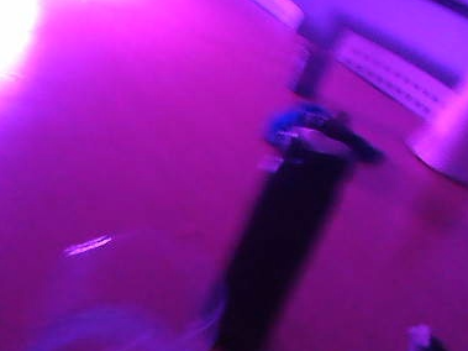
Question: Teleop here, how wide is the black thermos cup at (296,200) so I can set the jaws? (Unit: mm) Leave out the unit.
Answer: 55

